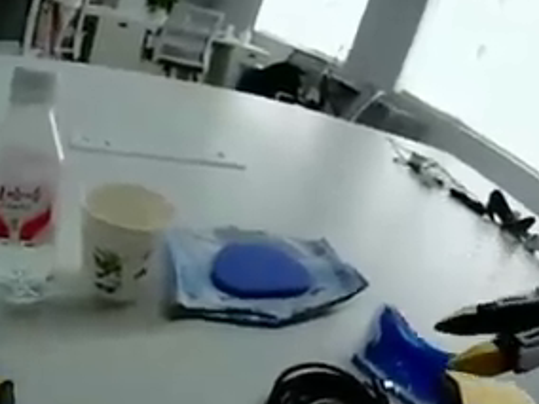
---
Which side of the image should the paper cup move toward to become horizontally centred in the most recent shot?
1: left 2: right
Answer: 2
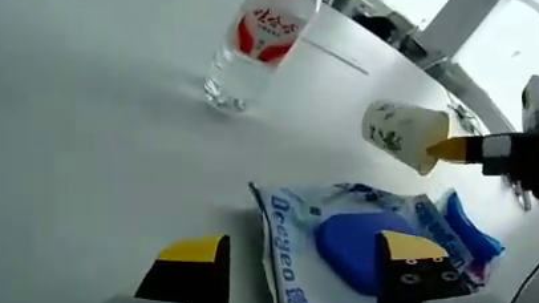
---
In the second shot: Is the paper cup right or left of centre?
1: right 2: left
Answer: 1
